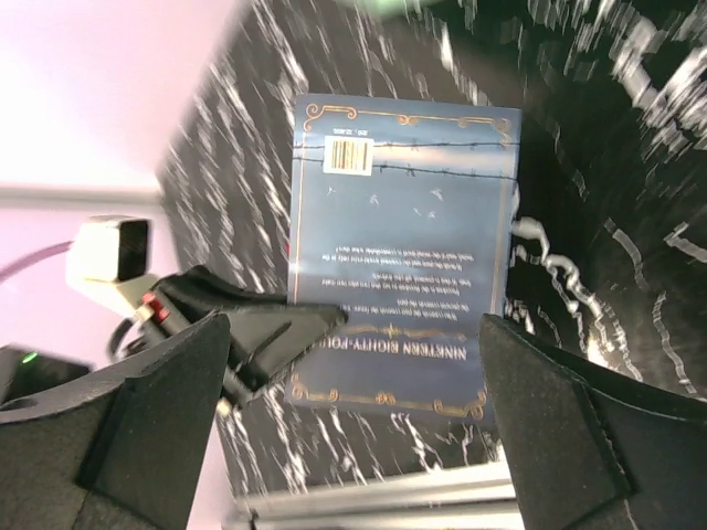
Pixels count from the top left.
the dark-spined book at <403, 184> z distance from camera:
27.8 centimeters.
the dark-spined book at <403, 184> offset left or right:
Right 3.2 centimeters.
